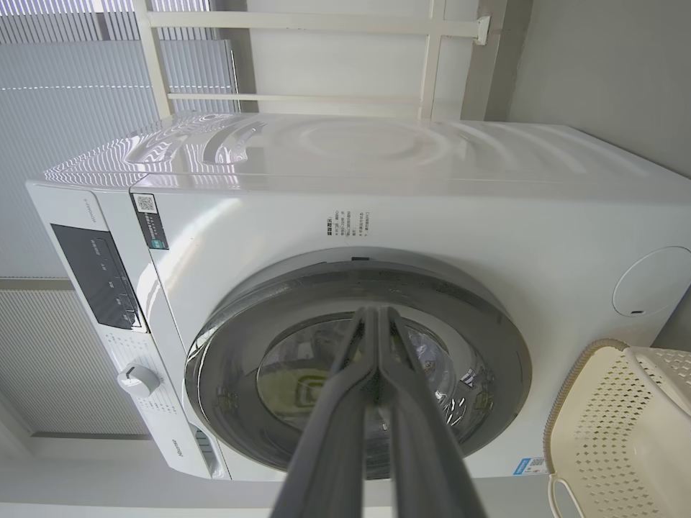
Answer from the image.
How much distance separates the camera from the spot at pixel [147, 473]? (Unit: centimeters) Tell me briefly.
176.3 cm or so.
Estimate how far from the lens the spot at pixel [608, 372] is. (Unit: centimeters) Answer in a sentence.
I'd say 43.8 cm.
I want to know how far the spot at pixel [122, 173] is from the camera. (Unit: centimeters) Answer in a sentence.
Its depth is about 39.6 cm.
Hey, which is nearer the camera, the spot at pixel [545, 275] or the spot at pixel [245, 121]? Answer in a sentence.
The spot at pixel [545, 275] is closer.
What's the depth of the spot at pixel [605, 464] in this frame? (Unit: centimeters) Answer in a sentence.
The camera is 48.8 cm from the spot at pixel [605, 464].
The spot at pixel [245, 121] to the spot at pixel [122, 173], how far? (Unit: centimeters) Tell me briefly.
Around 24.5 cm.
